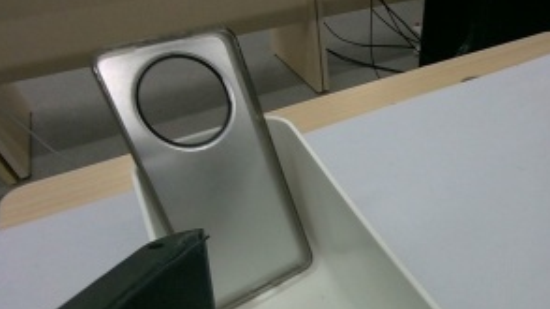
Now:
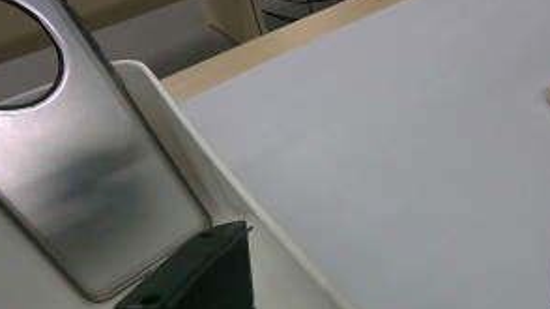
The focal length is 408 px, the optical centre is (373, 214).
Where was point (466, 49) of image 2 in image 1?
[538, 133]
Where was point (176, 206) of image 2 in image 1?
[285, 240]
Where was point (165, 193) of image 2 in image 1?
[279, 227]
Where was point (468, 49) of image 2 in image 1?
[540, 133]
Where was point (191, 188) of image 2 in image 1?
[300, 225]
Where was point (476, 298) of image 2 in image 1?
out of view
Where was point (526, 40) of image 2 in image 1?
out of view
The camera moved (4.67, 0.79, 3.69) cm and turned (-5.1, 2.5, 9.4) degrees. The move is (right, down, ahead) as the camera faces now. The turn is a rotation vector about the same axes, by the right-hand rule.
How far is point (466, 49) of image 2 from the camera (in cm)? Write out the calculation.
Same point in image 1: (538, 133)
Lens distortion: small
With the camera's turn undone = (538, 133) rotated by (5.1, -2.5, -9.4) degrees = (503, 71)
Disparity in x = 503 - 466 = 37 px
Pixels from centre = 503 - 373 = 130 px
Depth = (focal length * move right - pixels from centre * move ahead) / disparity = (408 * 4.67 - 130 * 3.69) / 37 = (1905.36 - 479.7) / 37 = 1425.66 / 37 = 38.5 cm
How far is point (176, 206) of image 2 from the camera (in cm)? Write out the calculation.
Same point in image 1: (285, 240)
Lens distortion: small
With the camera's turn undone = (285, 240) rotated by (5.1, -2.5, -9.4) degrees = (269, 219)
Disparity in x = 269 - 176 = 93 px
Pixels from centre = 269 - 373 = -104 px
Depth = (focal length * move right - pixels from centre * move ahead) / disparity = (408 * 4.67 - (-104) * 3.69) / 93 = (1905.36 - (-383.76)) / 93 = 2289.12 / 93 = 24.6 cm
